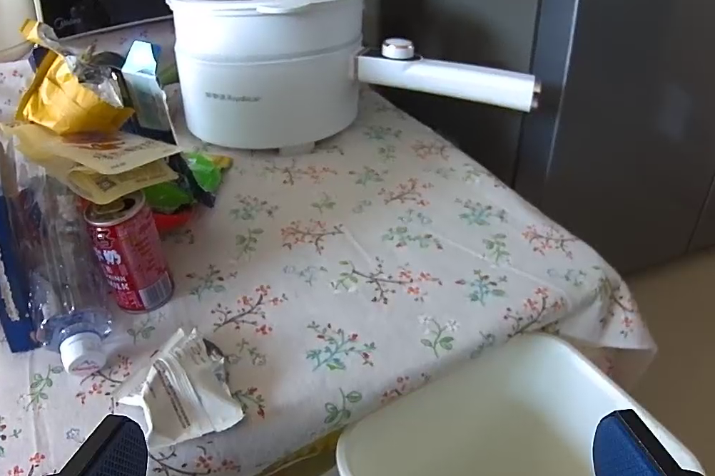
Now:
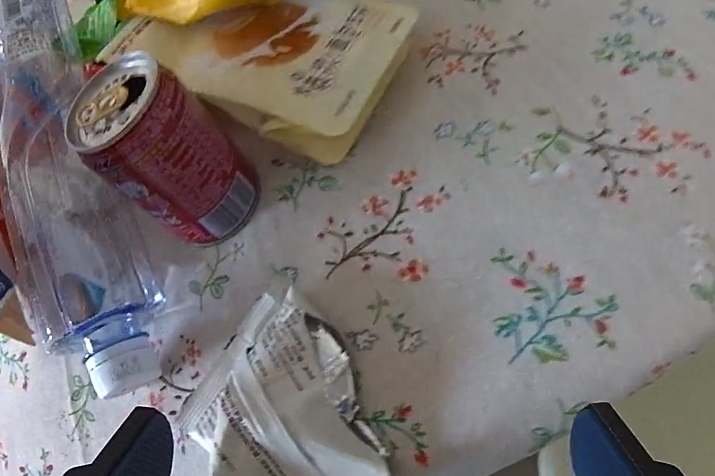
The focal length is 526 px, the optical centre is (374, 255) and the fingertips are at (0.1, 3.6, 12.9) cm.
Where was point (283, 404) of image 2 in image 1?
[189, 368]
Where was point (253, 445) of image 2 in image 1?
[168, 387]
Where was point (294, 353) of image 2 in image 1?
[196, 351]
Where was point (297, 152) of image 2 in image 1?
[203, 271]
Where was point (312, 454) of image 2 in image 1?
[201, 396]
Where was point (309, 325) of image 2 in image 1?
[205, 342]
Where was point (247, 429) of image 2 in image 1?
[167, 377]
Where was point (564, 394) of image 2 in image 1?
[343, 386]
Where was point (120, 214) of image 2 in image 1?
[93, 276]
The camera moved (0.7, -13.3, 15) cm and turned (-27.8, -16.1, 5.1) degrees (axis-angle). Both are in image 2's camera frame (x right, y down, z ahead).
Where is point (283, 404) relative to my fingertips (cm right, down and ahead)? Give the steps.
In image 1: (189, 368)
Lens distortion: small
With the camera's turn undone = (189, 368) rotated by (27.8, 16.1, -5.1) degrees = (344, 116)
Disparity in y = 116 - 404 = -288 px
Pixels from centre = 116 - 255 = -139 px
Depth = (focal length * move down - pixels from centre * move ahead) / disparity = (526 * (-13.3) - (-139) * 15) / (-288) = (-6995.8 - (-2085)) / (-288) = -4910.8 / (-288) = 17.1 cm
Right of the camera ≈ -3.1 cm
Down from the camera ≈ 5.0 cm
Offset = (right, down, depth) - fingertips = (-3.1, 5.0, 17.1) - (0.1, 3.6, 12.9) = (-3.2, 1.4, 4.2) cm
Between the fingers? no
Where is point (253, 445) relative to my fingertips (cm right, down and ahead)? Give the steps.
In image 1: (168, 387)
Lens distortion: significant, but it mostly cancels in the depth
With the camera's turn undone = (168, 387) rotated by (27.8, 16.1, -5.1) degrees = (329, 136)
Disparity in y = 136 - 445 = -309 px
Pixels from centre = 136 - 255 = -119 px
Depth = (focal length * move down - pixels from centre * move ahead) / disparity = (526 * (-13.3) - (-119) * 15) / (-309) = (-6995.8 - (-1785)) / (-309) = -5210.8 / (-309) = 16.9 cm
Right of the camera ≈ -4.1 cm
Down from the camera ≈ 6.5 cm
Offset = (right, down, depth) - fingertips = (-4.1, 6.5, 16.9) - (0.1, 3.6, 12.9) = (-4.2, 2.9, 4.0) cm
Between the fingers? no
